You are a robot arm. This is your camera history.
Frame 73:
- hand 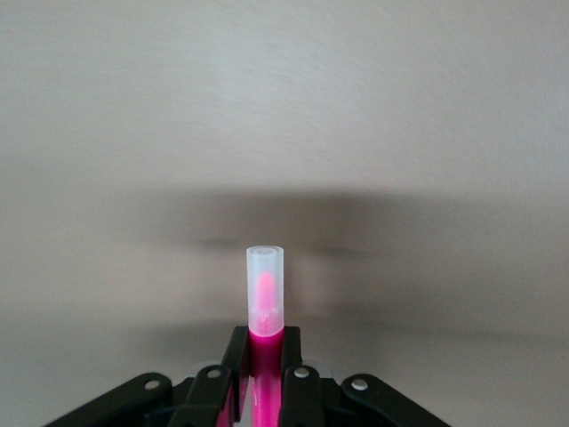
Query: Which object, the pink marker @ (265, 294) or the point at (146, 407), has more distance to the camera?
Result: The pink marker @ (265, 294)
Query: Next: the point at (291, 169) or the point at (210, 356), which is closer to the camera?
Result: The point at (291, 169)
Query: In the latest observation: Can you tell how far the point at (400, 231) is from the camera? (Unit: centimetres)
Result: About 16.9 cm
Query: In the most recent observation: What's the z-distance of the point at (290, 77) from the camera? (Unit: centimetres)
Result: About 15.3 cm
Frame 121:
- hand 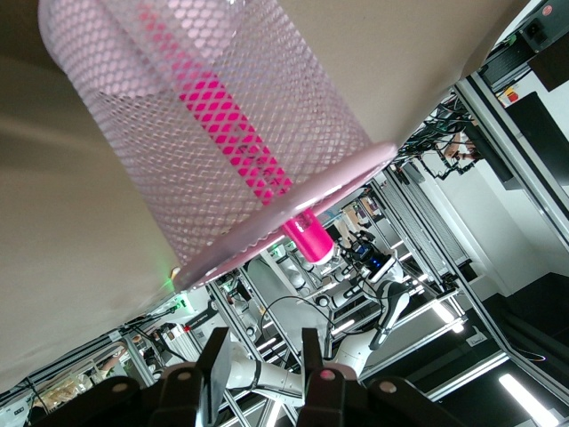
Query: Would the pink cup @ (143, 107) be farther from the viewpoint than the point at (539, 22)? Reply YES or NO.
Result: NO
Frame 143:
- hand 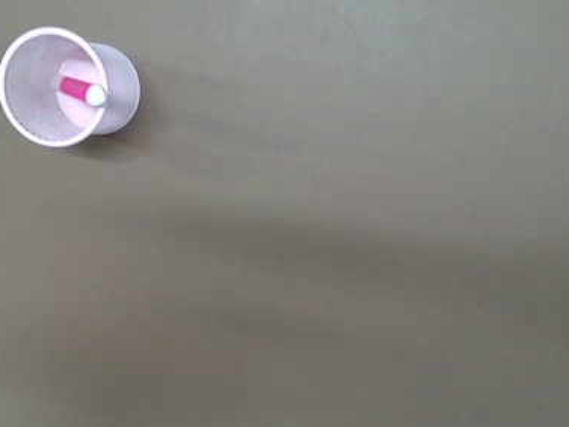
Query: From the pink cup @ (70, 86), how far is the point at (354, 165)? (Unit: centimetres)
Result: About 26.1 cm
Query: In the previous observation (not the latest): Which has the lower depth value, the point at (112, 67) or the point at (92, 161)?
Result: The point at (112, 67)
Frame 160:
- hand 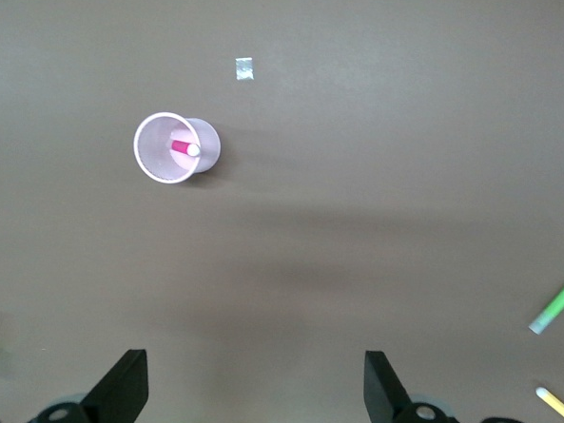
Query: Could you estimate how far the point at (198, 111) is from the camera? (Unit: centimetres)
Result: About 55.9 cm
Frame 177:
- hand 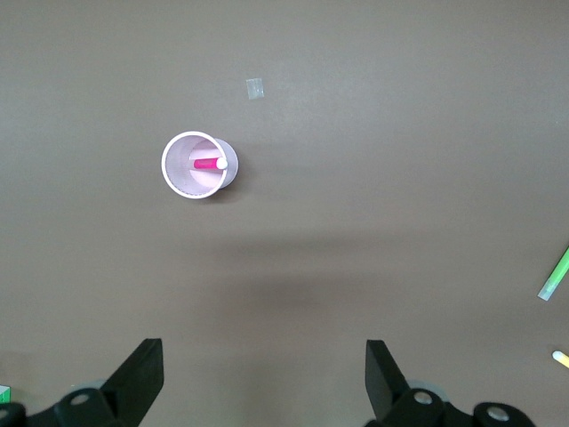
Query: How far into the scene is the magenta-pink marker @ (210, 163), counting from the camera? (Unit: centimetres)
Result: About 50.5 cm
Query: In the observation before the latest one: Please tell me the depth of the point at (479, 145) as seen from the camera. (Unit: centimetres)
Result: About 51.3 cm
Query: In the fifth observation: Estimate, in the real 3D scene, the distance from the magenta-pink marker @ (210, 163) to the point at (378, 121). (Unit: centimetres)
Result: About 26.5 cm
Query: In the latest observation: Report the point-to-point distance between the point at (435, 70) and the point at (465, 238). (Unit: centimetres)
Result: About 27.0 cm
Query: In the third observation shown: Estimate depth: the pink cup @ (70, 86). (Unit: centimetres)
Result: About 50.3 cm
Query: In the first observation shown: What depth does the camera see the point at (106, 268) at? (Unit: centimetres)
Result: About 17.8 cm
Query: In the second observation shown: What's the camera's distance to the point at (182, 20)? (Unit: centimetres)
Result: About 9.6 cm
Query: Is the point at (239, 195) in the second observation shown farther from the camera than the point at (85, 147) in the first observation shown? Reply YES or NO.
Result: NO
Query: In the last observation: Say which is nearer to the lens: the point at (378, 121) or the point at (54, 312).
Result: The point at (378, 121)
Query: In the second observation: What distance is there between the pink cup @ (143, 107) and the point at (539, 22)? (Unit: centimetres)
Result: About 74.1 cm
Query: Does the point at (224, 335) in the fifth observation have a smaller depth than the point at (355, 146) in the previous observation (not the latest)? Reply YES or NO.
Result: NO
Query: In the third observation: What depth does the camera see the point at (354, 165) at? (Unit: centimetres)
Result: About 54.2 cm
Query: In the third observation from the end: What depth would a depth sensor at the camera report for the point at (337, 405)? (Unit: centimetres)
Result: About 59.8 cm
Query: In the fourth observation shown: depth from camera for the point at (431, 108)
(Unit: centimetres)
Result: About 51.0 cm
